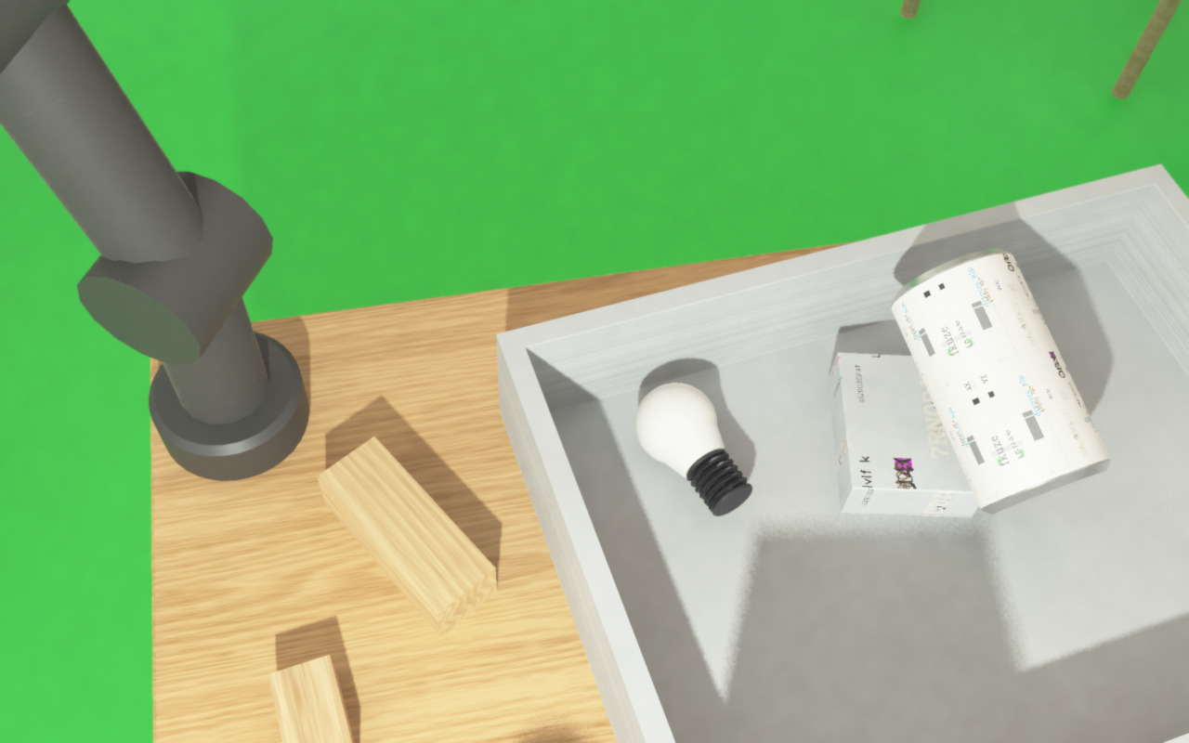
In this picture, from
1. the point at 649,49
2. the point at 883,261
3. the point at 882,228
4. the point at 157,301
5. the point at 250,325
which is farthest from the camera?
the point at 649,49

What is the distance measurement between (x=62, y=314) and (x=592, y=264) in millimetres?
753

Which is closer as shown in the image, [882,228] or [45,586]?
[45,586]

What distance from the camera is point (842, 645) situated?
61.9cm

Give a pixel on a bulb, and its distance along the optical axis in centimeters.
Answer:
(691, 444), 63.7 centimeters

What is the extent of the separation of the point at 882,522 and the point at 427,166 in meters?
1.38

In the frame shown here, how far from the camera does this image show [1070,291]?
74.9cm

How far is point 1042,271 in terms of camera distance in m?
0.75

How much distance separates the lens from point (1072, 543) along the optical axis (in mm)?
656

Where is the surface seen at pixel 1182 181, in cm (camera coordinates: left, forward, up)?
(-93.6, 196.2, 30.3)

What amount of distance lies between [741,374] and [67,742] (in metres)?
1.07

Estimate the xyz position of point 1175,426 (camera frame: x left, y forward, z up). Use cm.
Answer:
(-33.0, 69.9, -3.1)

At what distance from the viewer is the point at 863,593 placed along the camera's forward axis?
63.5 centimetres

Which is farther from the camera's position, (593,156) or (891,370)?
(593,156)

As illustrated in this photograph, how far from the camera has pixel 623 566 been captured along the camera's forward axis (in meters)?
0.64

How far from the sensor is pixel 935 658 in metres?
0.62

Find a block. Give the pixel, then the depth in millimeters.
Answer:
(409, 536), 611 millimeters

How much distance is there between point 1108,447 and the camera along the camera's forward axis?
0.69 metres
